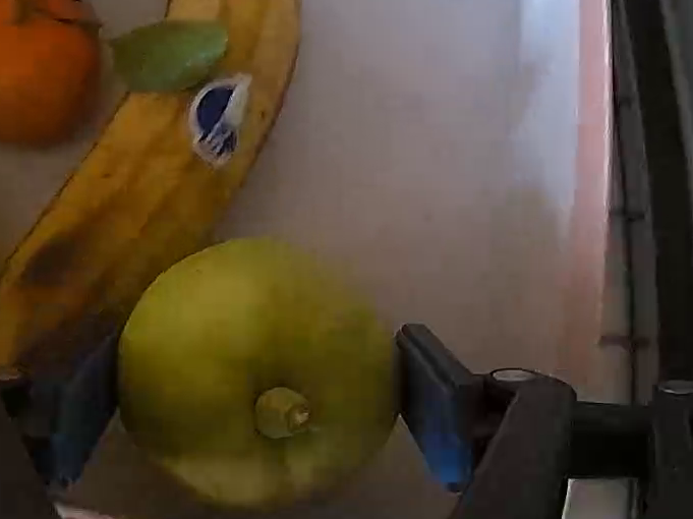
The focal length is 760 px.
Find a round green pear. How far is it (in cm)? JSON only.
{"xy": [256, 369], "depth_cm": 11.3}
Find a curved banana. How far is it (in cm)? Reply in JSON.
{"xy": [177, 129], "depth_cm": 17.6}
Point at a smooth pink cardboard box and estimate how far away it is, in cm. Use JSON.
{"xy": [572, 3], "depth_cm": 17.6}
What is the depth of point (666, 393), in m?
0.082
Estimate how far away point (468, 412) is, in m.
0.096
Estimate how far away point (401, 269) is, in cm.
20.0
